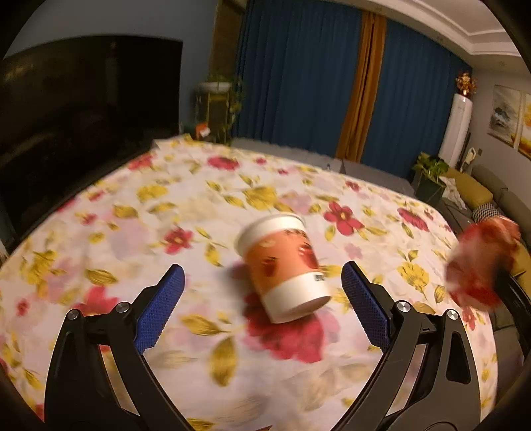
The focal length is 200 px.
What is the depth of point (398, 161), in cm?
246.2
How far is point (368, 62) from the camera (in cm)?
189.5
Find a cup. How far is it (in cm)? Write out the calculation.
Position in the image: (275, 249)
Edge pixels: (251, 279), (314, 255)
Size in pixels = √((314 - 251)² + (279 - 255)²) = 67 px
Physical size ≈ 5.5 cm
Distance from the camera = focal length · physical size / size in pixels = 200 · 5.5 / 67 = 16.4 cm
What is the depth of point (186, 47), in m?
1.27
